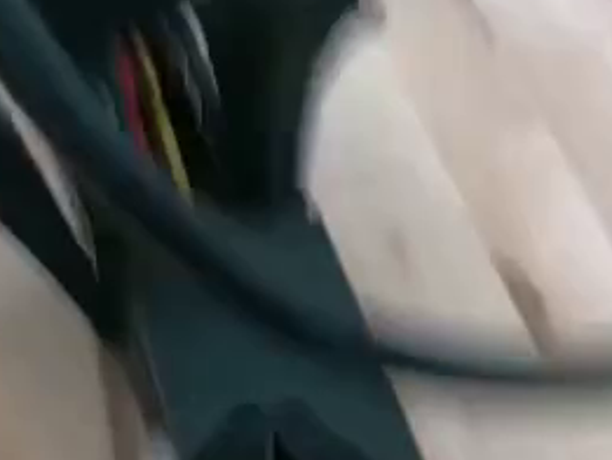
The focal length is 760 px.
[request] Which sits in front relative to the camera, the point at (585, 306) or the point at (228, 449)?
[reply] The point at (228, 449).
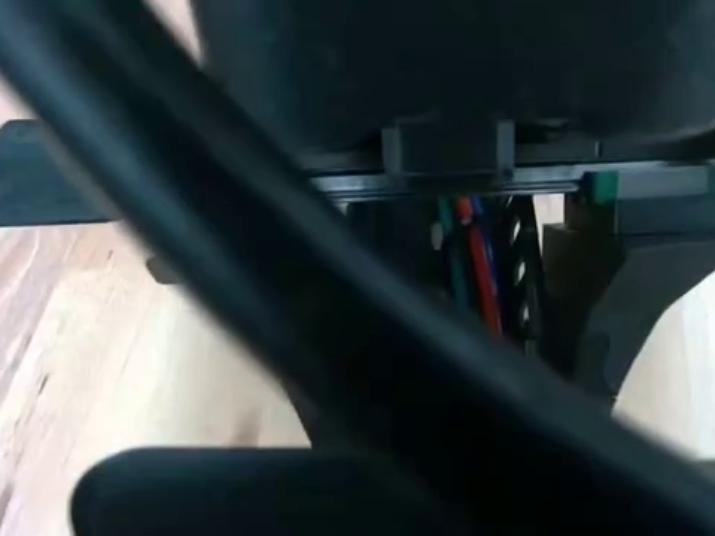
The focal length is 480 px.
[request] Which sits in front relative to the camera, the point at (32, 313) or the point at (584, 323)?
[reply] The point at (584, 323).
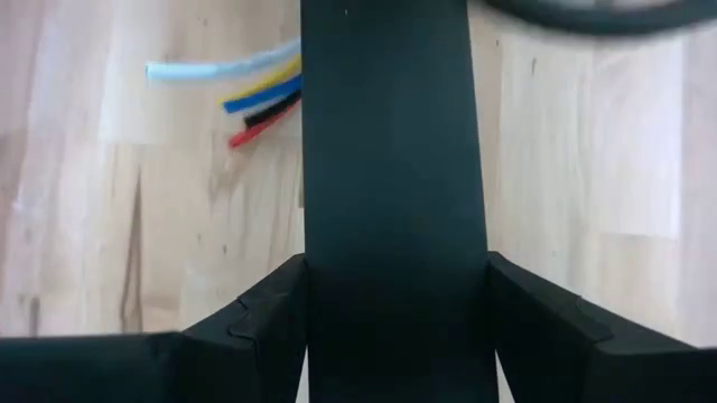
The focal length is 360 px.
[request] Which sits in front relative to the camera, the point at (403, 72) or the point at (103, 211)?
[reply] The point at (403, 72).
